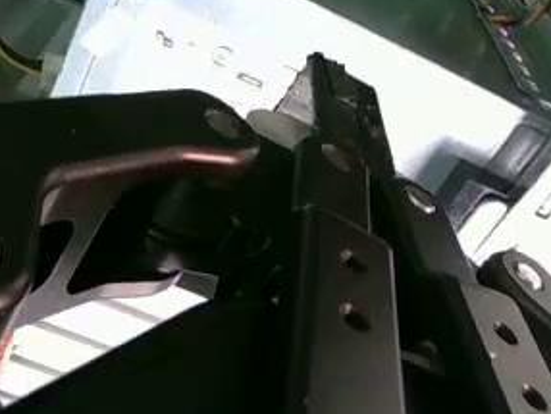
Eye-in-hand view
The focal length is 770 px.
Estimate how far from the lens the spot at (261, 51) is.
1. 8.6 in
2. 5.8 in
1
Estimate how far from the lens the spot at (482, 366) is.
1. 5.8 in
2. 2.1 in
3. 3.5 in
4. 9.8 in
3
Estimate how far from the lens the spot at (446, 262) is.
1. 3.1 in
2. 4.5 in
2
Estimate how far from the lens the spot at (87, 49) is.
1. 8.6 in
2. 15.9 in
1
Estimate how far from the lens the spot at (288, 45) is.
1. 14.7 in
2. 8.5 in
2
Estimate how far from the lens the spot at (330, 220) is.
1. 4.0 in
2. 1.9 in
1
